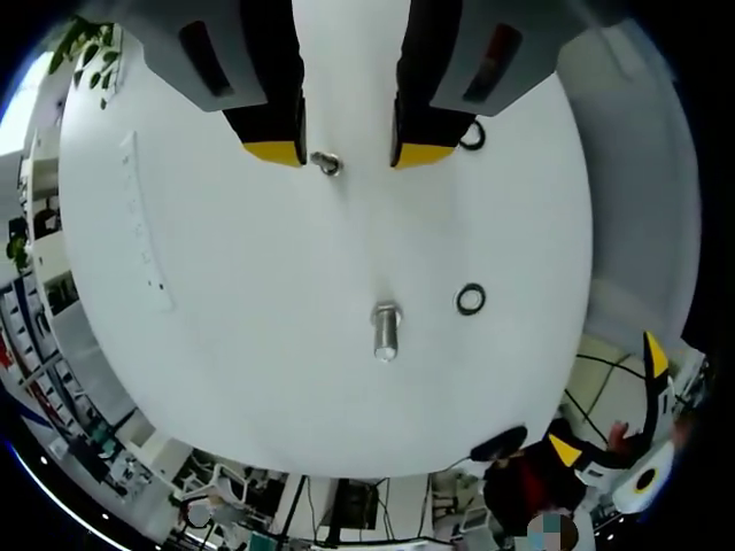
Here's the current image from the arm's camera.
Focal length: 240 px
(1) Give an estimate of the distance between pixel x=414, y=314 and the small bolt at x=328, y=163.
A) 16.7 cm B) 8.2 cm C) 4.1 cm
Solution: A)
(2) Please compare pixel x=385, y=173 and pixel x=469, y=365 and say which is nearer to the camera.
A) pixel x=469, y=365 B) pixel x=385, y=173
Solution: B)
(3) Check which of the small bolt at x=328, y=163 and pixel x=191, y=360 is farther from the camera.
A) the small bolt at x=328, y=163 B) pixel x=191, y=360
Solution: B)
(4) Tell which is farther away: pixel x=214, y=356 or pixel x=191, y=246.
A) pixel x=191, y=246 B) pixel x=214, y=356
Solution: B)
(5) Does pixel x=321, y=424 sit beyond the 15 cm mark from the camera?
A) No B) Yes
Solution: B)
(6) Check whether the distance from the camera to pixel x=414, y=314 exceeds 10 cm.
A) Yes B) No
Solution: A)
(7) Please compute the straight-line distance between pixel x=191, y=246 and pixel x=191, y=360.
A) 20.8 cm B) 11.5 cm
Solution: A)
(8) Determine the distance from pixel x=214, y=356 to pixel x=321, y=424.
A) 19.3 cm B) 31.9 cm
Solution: A)
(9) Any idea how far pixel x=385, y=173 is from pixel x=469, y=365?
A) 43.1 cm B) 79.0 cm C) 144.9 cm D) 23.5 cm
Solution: D)
